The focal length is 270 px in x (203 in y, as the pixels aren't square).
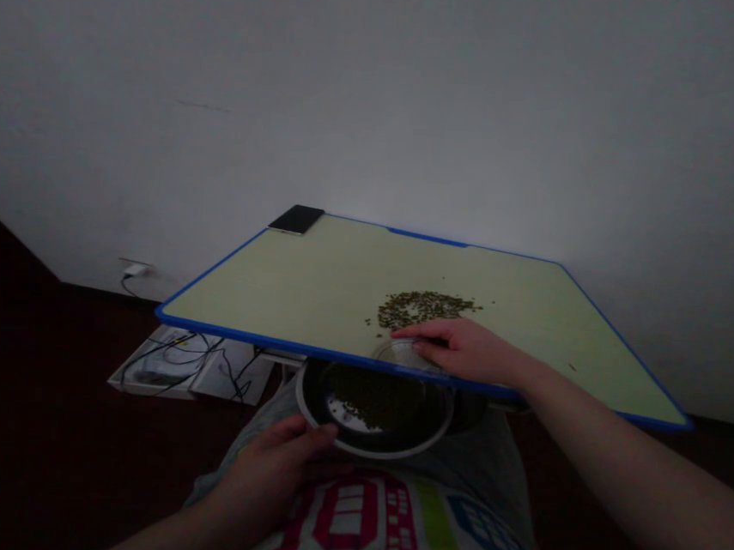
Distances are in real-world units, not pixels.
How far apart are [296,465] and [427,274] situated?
387mm

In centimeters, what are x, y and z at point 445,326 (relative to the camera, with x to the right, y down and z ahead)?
(8.0, 7.0, 27.5)

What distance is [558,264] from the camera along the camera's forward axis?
60.3 cm

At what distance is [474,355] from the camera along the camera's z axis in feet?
0.822

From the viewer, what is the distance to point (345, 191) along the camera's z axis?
0.615 meters

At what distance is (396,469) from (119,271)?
1.110 metres

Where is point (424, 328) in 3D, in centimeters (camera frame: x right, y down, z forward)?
(6.1, 7.6, 28.6)

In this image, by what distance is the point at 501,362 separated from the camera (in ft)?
0.804

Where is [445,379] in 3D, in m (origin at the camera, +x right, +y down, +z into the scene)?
(0.089, 0.158, 0.302)

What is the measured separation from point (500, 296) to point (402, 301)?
0.186 m

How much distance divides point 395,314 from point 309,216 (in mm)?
363

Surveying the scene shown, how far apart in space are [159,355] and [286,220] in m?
0.760

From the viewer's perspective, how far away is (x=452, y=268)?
0.515 meters

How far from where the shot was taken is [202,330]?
0.306 meters

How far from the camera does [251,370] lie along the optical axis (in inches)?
27.43

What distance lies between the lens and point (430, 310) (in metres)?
0.397

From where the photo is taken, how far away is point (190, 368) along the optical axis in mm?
830
